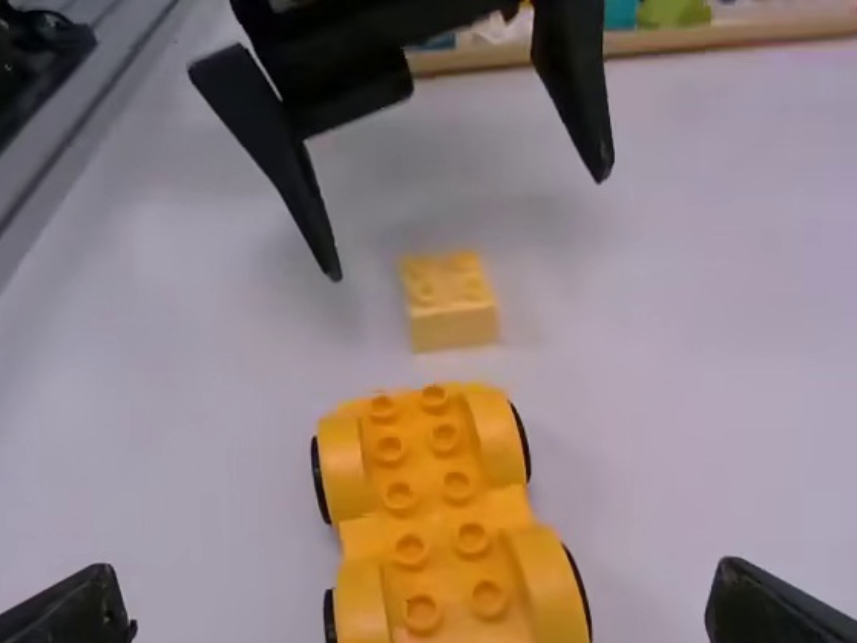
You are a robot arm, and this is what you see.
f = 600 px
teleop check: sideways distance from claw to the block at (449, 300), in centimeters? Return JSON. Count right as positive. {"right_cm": 1.2}
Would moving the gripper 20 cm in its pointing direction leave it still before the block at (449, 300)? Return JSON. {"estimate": false}
